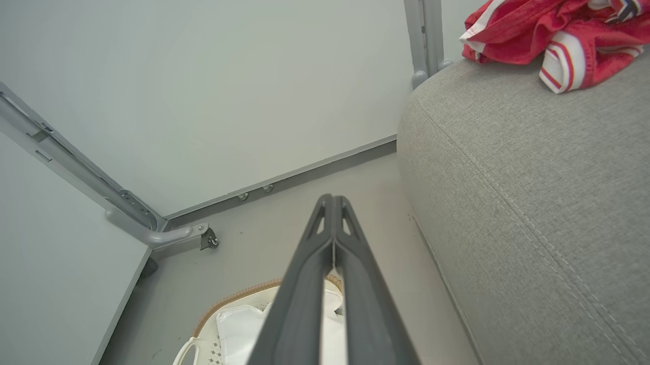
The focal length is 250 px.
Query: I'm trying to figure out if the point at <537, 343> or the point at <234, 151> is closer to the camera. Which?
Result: the point at <537, 343>
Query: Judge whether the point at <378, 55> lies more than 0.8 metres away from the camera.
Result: no
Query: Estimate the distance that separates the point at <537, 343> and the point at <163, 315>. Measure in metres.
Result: 0.908 metres
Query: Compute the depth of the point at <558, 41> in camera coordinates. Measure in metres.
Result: 0.233 metres
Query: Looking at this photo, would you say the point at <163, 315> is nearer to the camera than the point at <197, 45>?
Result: no
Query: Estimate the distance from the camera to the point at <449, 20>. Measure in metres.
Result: 0.597 metres
